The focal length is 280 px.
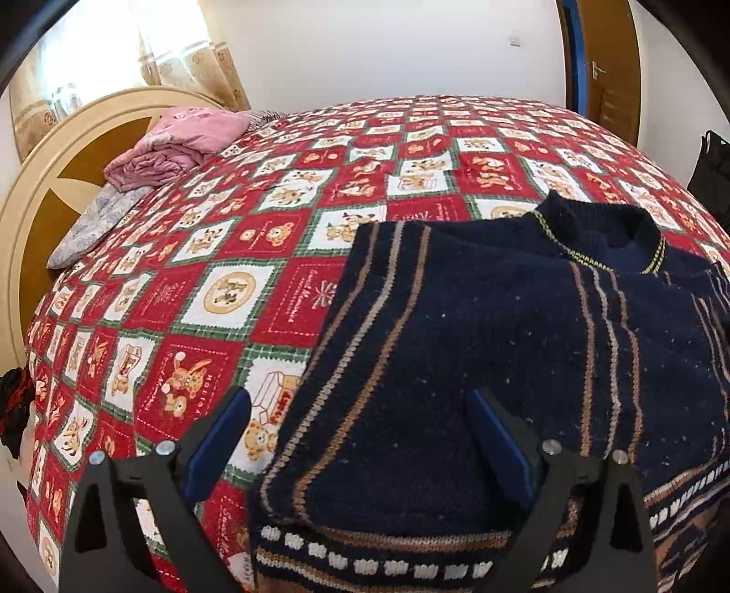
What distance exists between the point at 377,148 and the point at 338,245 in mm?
289

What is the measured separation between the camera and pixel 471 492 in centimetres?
8.0

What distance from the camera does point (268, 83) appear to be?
52.88 inches

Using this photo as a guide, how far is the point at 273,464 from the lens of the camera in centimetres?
10.4

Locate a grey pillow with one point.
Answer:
(91,219)

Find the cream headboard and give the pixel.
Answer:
(41, 182)

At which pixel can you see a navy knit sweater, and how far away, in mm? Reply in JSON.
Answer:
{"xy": [502, 319], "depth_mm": 121}

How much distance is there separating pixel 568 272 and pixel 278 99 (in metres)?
2.036

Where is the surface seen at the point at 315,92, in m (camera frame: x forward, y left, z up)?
(1.427, 0.273, 1.461)

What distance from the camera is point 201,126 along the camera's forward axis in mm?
729

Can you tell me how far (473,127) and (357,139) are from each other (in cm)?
23.7

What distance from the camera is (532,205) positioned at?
0.736ft

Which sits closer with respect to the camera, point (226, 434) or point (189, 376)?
point (226, 434)

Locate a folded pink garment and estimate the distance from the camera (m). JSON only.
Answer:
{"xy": [182, 141], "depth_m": 0.655}

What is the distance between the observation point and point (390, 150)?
0.401 meters

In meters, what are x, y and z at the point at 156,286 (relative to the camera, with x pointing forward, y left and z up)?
(0.258, 0.227, 0.029)

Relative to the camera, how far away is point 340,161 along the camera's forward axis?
1.311 ft

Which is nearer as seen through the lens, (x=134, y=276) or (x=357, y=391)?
(x=357, y=391)

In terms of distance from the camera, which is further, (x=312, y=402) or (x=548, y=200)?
(x=548, y=200)

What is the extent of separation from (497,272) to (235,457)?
18.2cm

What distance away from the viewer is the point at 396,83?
1.380 meters

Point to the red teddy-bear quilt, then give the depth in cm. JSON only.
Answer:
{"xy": [273, 219], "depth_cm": 29.7}
